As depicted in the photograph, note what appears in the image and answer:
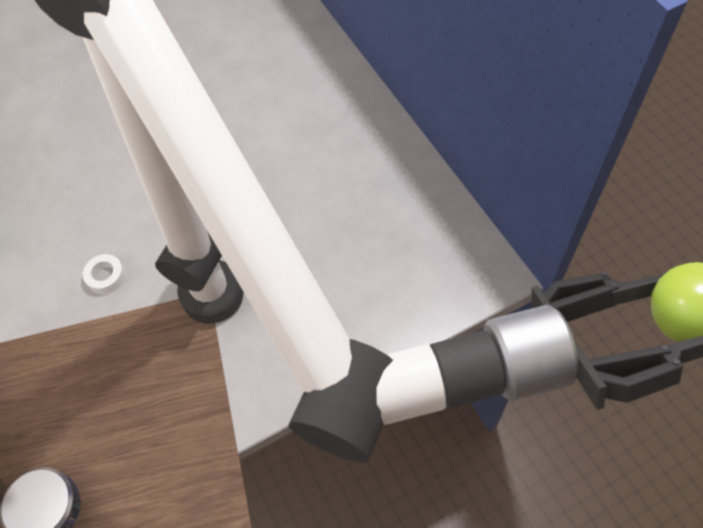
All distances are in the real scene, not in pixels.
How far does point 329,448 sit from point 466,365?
0.12 m

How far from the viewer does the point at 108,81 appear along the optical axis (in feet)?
1.92

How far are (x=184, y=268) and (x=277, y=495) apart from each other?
0.82 metres

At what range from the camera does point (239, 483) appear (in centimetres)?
87.6

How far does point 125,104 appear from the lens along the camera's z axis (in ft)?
1.99

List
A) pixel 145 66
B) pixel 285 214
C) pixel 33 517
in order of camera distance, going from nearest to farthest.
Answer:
pixel 145 66, pixel 33 517, pixel 285 214

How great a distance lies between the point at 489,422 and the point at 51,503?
0.94 m

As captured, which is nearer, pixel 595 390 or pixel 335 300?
pixel 595 390

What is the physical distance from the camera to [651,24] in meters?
0.58

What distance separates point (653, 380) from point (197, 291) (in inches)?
22.21

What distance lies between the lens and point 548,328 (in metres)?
0.53

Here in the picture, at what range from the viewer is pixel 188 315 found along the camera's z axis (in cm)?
98.5

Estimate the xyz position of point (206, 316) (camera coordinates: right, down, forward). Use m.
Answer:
(-0.193, 0.069, 0.956)

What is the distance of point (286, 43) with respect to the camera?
1234 millimetres

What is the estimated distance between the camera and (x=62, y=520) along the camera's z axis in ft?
2.73

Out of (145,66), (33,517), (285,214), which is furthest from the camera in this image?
(285,214)

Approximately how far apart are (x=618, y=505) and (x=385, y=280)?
832 millimetres

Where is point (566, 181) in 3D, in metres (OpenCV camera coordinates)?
(0.241, -0.092, 0.807)

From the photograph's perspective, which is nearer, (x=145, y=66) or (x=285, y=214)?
(x=145, y=66)

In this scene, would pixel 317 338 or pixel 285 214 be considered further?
pixel 285 214

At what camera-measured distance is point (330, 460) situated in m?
1.55

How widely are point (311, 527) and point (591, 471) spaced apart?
596mm

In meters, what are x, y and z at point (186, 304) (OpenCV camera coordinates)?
(-0.219, 0.054, 0.959)
